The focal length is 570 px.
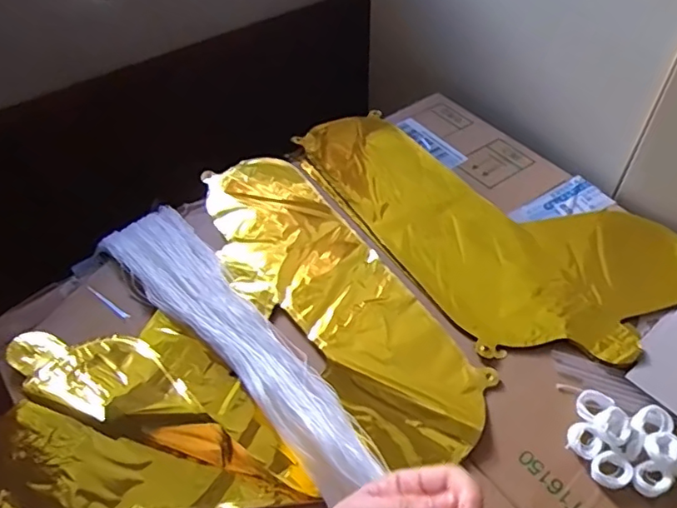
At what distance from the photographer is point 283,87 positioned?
42.27 inches

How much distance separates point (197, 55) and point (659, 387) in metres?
0.781

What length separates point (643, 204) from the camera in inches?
24.27

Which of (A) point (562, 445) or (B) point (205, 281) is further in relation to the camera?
(B) point (205, 281)

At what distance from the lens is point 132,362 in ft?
1.546

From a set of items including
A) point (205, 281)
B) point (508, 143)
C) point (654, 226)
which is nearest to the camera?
point (205, 281)

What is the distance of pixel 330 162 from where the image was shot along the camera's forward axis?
64.4cm

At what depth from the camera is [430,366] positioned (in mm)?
465

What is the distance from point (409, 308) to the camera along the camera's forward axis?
19.79 inches

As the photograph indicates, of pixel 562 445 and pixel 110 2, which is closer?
pixel 562 445

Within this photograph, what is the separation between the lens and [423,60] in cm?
91.0

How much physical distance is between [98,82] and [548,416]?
721mm

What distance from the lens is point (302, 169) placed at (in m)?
0.633

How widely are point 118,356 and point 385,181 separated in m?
0.317

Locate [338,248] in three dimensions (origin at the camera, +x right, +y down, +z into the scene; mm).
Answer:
(0, -5, 547)

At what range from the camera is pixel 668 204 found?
60.5 centimetres

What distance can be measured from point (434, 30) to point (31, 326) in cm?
69.1

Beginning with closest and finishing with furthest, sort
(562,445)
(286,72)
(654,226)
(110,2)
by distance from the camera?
(562,445) → (654,226) → (110,2) → (286,72)

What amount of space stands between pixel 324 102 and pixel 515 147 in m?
0.581

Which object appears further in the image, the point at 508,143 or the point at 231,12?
the point at 231,12

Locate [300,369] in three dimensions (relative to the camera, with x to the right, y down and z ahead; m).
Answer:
(-0.029, 0.089, 0.442)

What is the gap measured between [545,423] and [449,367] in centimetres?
8.2

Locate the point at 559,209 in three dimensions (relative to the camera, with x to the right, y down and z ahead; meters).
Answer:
(0.231, -0.047, 0.597)
